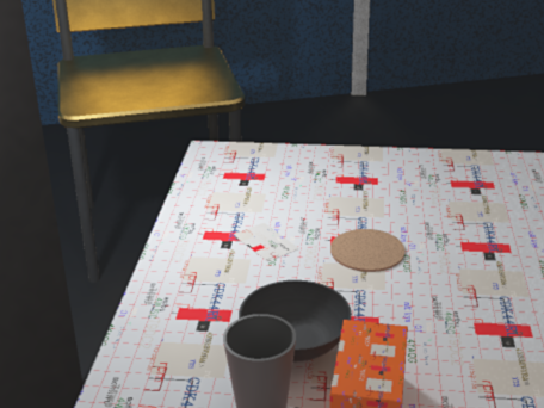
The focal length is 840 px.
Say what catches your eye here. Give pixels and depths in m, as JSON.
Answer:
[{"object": "box", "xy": [368, 388], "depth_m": 0.824}, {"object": "bowl", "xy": [303, 311], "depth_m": 1.031}, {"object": "card", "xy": [265, 241], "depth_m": 1.190}]

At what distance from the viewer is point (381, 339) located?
88.7 centimetres

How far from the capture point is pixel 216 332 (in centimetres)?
101.9

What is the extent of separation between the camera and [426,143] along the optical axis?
282.3 cm

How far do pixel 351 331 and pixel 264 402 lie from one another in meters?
0.120

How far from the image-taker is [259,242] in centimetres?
118.7

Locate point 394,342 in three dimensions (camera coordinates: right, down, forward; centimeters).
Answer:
(12.7, 14.4, 88.1)

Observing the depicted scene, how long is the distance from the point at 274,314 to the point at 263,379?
193 mm

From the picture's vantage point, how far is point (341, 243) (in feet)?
3.855

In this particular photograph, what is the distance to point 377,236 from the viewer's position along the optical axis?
1.189 metres

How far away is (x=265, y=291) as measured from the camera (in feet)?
3.360

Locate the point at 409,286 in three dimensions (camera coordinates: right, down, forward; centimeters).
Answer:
(17.8, 10.7, 109.1)

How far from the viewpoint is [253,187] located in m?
1.327
